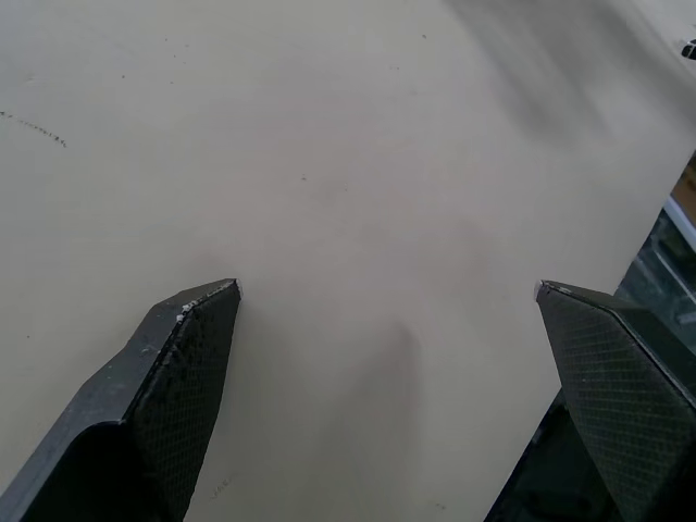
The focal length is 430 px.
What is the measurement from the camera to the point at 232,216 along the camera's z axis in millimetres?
104

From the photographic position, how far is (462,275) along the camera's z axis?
127mm

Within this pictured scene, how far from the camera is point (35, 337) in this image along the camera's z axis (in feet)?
0.25

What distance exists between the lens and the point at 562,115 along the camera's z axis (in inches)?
7.59

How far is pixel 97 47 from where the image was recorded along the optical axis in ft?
0.34

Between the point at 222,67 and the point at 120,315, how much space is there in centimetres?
7.3

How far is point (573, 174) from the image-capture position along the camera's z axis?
0.18 m

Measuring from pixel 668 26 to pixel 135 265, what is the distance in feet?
1.33

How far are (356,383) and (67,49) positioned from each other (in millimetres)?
104

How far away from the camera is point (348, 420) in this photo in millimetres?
95

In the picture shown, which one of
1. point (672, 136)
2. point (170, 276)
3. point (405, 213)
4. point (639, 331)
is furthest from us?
point (672, 136)

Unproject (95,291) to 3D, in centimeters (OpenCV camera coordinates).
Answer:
(-5.0, 0.6, 8.4)

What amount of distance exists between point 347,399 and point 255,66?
0.10m

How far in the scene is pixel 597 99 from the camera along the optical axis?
216 millimetres

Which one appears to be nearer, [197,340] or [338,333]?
[197,340]

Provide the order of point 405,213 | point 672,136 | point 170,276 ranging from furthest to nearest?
point 672,136 → point 405,213 → point 170,276

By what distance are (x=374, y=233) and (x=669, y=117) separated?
239mm

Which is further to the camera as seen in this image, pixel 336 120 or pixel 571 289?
pixel 336 120

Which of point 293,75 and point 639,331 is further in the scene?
point 293,75

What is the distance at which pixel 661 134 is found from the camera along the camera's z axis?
23.8 centimetres

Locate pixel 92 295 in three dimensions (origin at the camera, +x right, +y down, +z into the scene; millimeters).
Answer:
(-50, 7, 83)

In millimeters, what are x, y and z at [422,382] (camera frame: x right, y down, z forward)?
(19, 31, 108)

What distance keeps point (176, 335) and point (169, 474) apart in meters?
0.02
